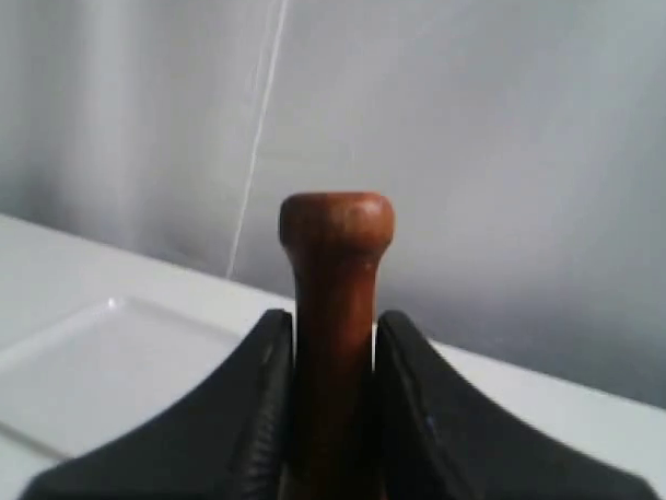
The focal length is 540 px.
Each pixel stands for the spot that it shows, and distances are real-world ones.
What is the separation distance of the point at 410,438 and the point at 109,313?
52.7cm

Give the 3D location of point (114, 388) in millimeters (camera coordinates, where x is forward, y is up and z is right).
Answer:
(446, -113, -178)

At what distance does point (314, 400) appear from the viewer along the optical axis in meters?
0.11

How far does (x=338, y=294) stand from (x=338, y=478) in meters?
0.04

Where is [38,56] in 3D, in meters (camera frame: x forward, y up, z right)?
(0.700, 0.255, -0.387)

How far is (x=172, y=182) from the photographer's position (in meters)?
0.73

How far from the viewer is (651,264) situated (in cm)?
58.6

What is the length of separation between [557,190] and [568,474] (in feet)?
1.93

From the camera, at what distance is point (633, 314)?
60.7cm

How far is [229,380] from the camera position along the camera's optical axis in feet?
0.29

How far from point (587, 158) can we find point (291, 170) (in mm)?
344

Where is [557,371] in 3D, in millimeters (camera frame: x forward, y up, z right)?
(661, -145, 268)

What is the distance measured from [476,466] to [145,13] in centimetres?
70.6

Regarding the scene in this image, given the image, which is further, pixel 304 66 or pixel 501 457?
pixel 304 66

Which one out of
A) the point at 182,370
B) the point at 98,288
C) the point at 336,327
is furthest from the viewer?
the point at 98,288

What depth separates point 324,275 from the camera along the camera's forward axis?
10.8 cm

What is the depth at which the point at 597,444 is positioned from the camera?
19.25 inches

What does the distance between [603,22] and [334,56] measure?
28.3 cm

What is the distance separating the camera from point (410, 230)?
67.0cm

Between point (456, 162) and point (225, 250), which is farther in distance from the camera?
point (225, 250)

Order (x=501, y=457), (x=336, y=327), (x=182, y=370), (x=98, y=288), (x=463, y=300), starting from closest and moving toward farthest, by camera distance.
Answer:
(x=501, y=457), (x=336, y=327), (x=182, y=370), (x=98, y=288), (x=463, y=300)

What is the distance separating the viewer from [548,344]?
654 mm

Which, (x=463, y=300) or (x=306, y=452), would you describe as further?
(x=463, y=300)
